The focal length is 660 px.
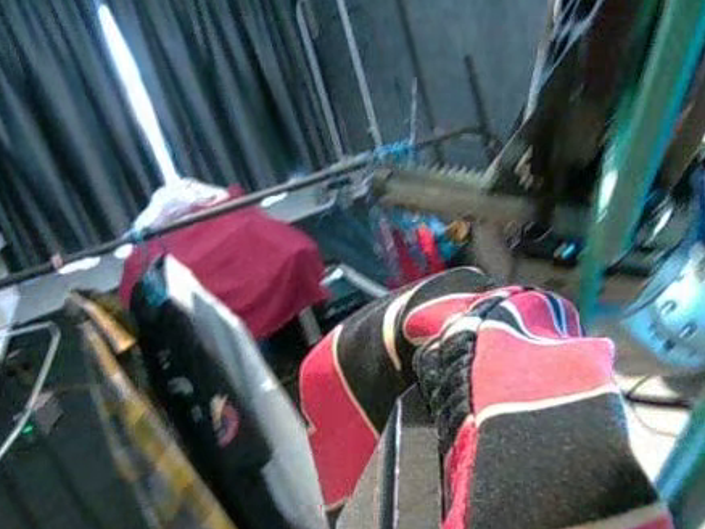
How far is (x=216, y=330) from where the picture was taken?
1.02 metres

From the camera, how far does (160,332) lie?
1.04m

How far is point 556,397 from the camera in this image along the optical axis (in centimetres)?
6.7

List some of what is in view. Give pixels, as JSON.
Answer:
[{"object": "clothes rail", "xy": [239, 203]}]

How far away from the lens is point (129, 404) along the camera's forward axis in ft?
3.26

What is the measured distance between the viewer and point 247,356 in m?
1.03

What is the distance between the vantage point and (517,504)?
0.06 m

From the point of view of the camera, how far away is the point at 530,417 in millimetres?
65
